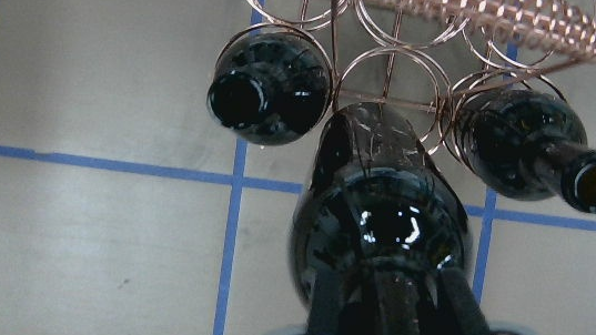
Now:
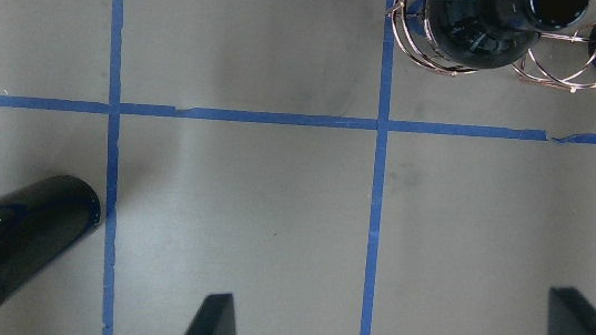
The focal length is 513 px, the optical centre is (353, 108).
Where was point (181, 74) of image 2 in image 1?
[42, 119]
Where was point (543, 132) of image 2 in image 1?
hidden
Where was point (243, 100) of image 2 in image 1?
[101, 148]
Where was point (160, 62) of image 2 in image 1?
[22, 106]
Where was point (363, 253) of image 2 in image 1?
[212, 307]
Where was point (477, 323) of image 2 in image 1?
out of view
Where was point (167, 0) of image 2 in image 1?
[32, 47]
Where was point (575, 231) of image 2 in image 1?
hidden
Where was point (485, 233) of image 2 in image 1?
hidden
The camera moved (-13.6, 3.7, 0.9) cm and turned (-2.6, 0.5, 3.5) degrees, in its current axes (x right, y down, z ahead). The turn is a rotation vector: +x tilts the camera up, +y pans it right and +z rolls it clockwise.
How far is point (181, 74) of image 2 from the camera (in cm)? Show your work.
In image 1: (42, 119)
Lens distortion: small
With the camera's turn undone = (42, 119) rotated by (2.6, -0.5, -3.5) degrees = (37, 115)
Shift in x = 37 − 181 = -144 px
Pixels from centre = 37 − 353 = -316 px
Depth = (focal length × move right − pixels from centre × move ahead) ÷ shift = (513 × (-13.6) − (-316) × 0.9) ÷ (-144) = (-6976.8 − (-284.4)) ÷ (-144) = -6692.4 ÷ (-144) = 46.5 cm
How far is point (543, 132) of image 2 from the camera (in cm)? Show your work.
In image 1: hidden, so can't triangulate
Estimated depth ≈ 47.8 cm
